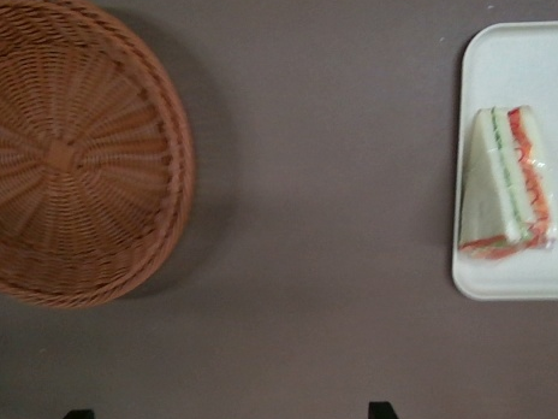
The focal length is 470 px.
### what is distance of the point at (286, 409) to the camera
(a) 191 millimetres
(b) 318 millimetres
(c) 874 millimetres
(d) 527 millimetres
d

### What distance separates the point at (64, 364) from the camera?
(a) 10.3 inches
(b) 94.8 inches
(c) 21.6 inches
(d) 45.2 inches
c

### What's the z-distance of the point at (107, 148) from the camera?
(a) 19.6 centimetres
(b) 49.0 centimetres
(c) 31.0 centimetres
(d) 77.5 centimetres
b

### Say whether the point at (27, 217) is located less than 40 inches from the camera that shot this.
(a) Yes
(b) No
a

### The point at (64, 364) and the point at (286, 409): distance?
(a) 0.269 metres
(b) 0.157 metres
a

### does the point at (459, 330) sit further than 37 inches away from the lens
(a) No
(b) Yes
a

